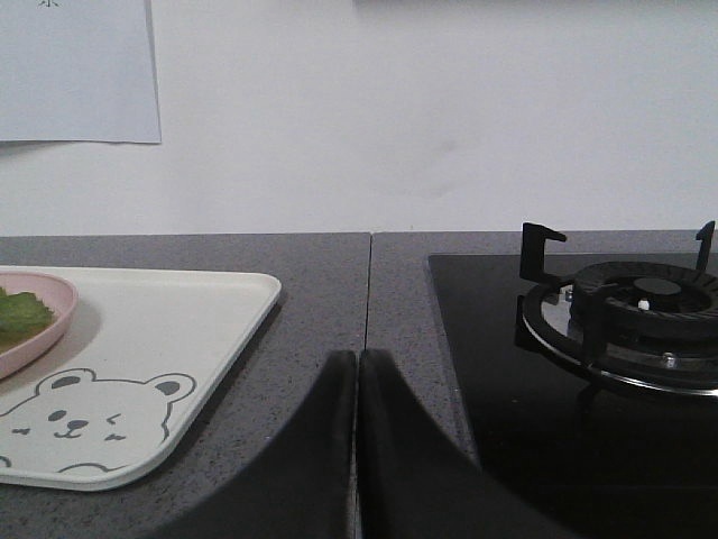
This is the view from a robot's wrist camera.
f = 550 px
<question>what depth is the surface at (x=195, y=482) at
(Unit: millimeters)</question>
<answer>I'd estimate 283 mm.</answer>
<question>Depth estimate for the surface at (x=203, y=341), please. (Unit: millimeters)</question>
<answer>Roughly 416 mm from the viewpoint.</answer>
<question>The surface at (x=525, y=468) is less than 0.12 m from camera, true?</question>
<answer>no</answer>
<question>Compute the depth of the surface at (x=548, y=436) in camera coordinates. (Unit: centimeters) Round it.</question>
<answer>Approximately 30 cm.</answer>
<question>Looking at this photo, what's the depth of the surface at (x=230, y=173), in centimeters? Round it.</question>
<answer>Its depth is about 66 cm.</answer>
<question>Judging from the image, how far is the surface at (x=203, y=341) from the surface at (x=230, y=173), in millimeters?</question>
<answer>approx 297 mm</answer>
